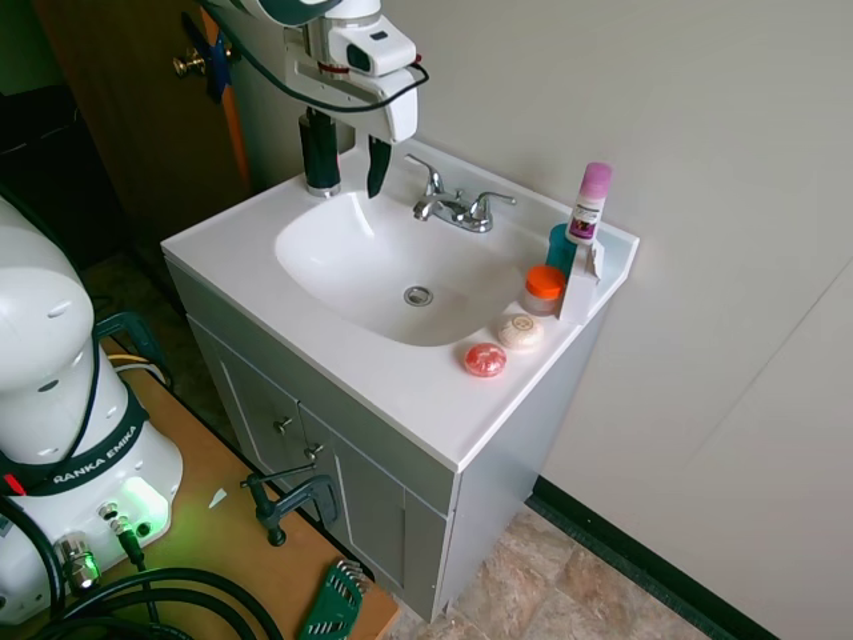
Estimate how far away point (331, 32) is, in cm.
54.5
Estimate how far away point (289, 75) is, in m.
0.657
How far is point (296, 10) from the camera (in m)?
0.470
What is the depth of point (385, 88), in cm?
55.6
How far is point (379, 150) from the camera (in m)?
0.639
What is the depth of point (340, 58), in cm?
55.8
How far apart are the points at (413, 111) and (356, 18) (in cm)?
10.9
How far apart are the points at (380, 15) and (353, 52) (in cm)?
6.1
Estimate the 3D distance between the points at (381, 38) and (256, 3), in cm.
13.5
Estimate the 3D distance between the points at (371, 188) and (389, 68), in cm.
16.4
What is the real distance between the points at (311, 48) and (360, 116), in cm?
8.6
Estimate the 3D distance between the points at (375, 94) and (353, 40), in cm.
5.8
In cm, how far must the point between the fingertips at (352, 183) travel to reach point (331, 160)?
4.4
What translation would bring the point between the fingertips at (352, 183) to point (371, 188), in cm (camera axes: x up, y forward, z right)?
-1.7, -3.9, 3.0
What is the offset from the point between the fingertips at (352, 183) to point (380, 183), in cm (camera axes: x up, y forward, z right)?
-0.9, -3.3, 4.1
